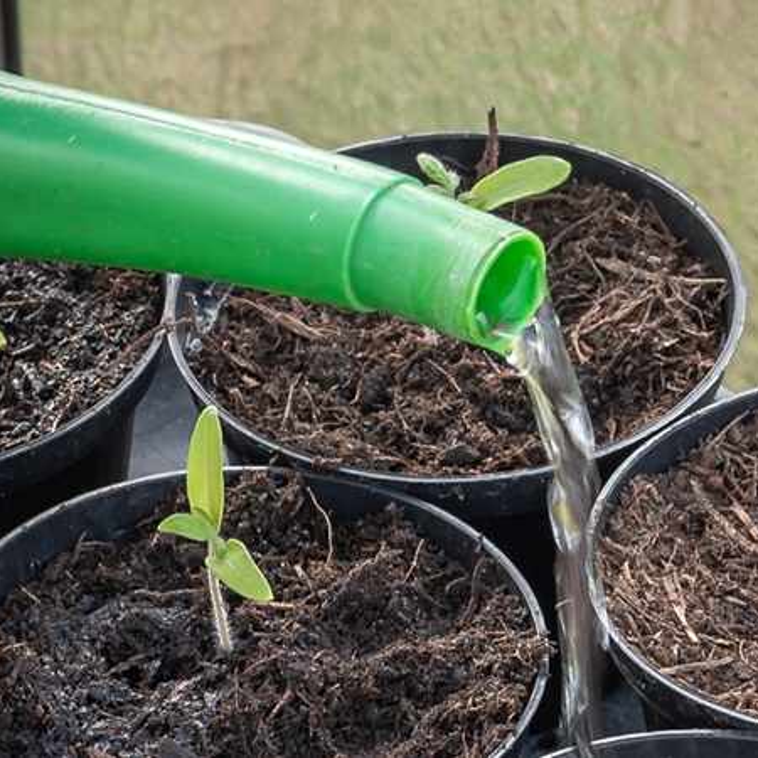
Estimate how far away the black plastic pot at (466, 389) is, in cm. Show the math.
Opposite edges: (180, 280), (612, 473)
True size: about 10.4 cm
Size in pixels = sqrt((612 - 180)^2 + (473 - 280)^2) = 473 px
Focal length: about 3360 px
Distance from the camera = focal length * true size / size in pixels = 3360 * 10.4 / 473 = 73.9 cm
